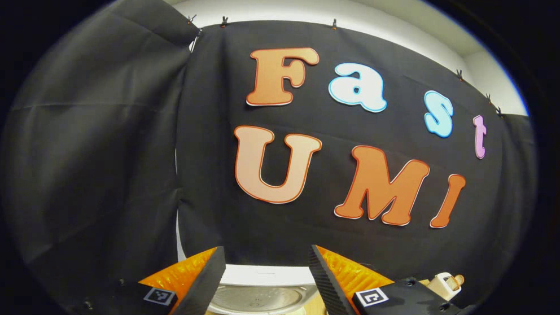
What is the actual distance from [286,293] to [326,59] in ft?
2.71

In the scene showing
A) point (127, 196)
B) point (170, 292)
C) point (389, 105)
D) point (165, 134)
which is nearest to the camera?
point (170, 292)

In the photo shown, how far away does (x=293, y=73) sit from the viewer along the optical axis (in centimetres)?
63.4

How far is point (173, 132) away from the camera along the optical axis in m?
0.69

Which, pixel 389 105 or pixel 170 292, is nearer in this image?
pixel 170 292

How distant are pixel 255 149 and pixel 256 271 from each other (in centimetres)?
51.2

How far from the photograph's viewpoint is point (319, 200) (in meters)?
0.64

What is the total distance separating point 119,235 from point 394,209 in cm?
103.3

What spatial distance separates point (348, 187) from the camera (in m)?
0.61

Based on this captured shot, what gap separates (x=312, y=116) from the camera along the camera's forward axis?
62.8cm

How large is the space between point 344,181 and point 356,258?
402mm

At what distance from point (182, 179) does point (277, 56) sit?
74.7 cm

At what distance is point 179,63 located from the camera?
0.63 metres

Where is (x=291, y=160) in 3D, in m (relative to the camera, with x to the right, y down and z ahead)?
(0.042, 0.010, 0.651)

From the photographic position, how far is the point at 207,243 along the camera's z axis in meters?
0.80

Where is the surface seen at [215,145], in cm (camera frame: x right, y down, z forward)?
(-27.1, -6.3, 73.4)

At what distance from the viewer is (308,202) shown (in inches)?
25.35

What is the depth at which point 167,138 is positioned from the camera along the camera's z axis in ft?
2.16

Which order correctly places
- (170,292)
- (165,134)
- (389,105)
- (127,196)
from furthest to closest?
(165,134)
(389,105)
(127,196)
(170,292)

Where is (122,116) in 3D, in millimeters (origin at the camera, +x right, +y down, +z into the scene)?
(-491, -169, 398)

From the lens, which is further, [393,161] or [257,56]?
[257,56]

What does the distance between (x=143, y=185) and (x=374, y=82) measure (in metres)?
0.98
